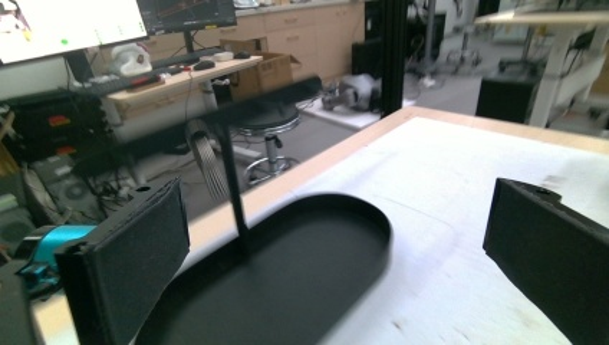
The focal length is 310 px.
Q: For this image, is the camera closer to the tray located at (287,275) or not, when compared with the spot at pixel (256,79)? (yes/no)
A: Yes
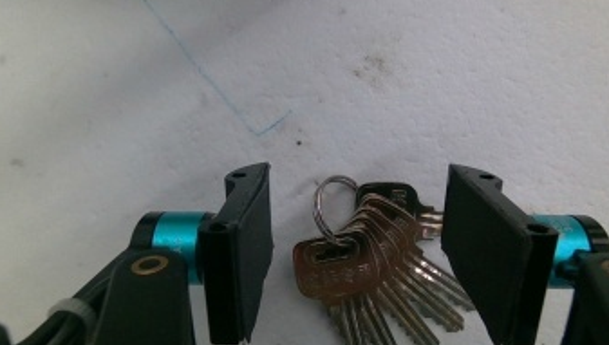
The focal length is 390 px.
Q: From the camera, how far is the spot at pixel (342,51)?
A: 0.12 metres
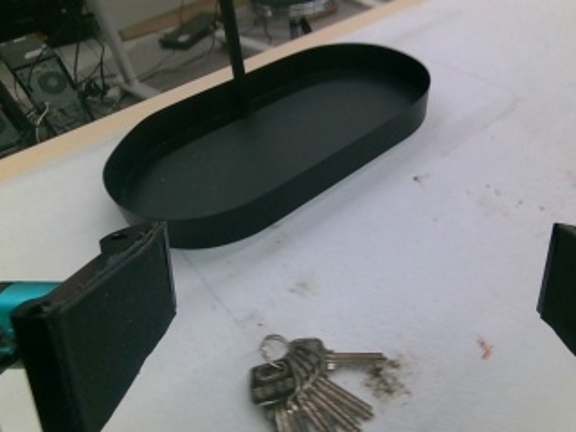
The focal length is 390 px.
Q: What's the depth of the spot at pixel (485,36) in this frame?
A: 0.46 metres
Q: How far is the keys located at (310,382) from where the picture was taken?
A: 0.20 metres
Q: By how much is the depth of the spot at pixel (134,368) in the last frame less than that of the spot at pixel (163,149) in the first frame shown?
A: 0.17 metres
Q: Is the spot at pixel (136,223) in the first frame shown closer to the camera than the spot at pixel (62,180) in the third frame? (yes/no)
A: Yes
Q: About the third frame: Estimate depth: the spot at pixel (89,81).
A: 1.78 metres
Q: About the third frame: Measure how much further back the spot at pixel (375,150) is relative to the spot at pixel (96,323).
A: 0.25 metres
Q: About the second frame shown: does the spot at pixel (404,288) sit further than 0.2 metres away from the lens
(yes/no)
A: No
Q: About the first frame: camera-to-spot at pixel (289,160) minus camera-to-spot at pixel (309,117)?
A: -0.81 metres
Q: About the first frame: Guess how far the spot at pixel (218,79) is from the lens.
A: 2.00 metres
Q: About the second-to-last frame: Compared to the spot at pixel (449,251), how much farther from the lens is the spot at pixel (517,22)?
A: 0.03 metres
